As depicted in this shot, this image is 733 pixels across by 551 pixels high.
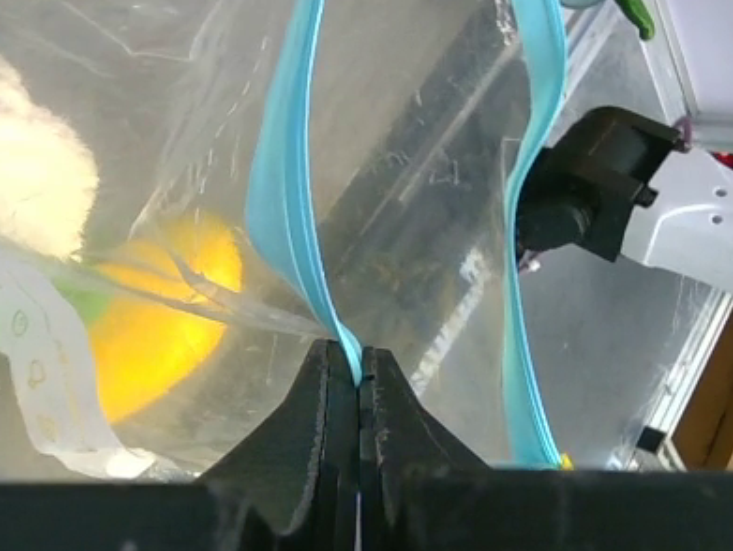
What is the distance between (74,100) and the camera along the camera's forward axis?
1.098 ft

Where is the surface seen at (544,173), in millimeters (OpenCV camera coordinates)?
(110, -63, 452)

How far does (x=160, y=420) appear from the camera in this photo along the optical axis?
31.1 cm

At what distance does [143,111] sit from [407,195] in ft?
0.66

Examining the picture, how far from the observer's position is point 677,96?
755mm

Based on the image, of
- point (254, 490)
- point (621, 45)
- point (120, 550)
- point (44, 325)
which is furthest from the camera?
point (621, 45)

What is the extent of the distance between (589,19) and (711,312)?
455 millimetres

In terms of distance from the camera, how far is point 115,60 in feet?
1.15

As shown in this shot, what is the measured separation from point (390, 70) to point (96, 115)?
20.2 centimetres

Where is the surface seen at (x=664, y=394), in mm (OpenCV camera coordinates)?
(349, 139, 860)

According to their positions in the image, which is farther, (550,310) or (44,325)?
(550,310)

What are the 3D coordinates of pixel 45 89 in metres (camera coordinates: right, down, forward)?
(-0.142, -0.083, 0.325)

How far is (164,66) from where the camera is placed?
36.7 centimetres

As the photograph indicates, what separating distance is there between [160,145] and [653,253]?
28.5 cm

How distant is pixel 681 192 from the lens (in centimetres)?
41.8

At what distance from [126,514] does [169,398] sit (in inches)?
11.48

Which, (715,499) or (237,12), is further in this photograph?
(237,12)

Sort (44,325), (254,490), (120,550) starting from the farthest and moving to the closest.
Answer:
(44,325) > (254,490) > (120,550)

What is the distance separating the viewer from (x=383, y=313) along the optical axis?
1.671 feet

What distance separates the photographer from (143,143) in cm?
35.7

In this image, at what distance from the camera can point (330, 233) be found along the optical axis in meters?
0.47

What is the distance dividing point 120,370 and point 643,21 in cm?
40.7

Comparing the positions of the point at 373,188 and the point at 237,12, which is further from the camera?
the point at 373,188
